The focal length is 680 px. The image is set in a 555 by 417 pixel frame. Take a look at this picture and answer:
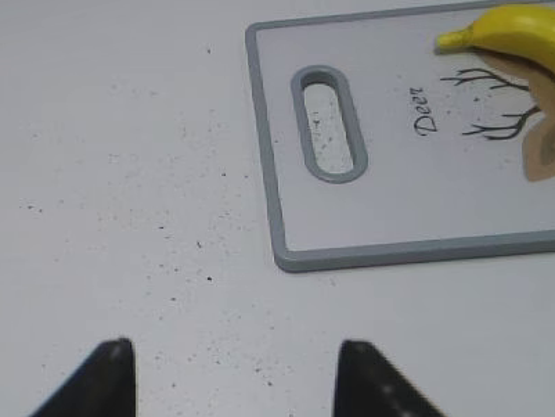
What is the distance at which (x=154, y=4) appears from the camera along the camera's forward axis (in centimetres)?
55.9

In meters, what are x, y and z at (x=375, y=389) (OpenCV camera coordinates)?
(0.014, 0.026, 0.099)

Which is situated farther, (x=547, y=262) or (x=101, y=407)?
(x=547, y=262)

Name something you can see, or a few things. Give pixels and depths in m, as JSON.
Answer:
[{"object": "bare white table", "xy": [26, 176], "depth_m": 0.443}]

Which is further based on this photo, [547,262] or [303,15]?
[303,15]

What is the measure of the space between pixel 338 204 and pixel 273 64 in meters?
0.14

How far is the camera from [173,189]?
0.43m

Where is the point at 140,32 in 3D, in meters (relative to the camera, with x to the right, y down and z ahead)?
(-0.109, -0.140, 0.536)

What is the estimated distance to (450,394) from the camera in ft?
1.15

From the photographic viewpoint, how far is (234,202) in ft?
1.41

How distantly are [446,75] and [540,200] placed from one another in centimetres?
12.0

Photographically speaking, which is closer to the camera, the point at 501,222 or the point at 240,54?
the point at 501,222

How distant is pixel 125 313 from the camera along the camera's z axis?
378 millimetres

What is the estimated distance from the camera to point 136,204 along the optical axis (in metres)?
0.43

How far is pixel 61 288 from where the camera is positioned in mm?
389

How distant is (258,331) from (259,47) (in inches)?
9.48

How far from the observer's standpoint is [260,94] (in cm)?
48.8

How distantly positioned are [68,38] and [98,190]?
0.549 ft
